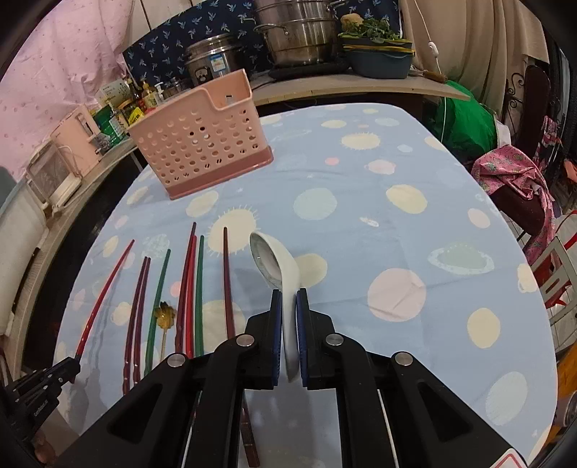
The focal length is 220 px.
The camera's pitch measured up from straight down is 43 deg.
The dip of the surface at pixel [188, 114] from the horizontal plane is 90 deg.
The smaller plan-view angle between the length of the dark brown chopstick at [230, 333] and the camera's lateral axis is 80 deg.
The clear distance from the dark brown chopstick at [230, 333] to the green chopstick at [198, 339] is 23 millimeters.
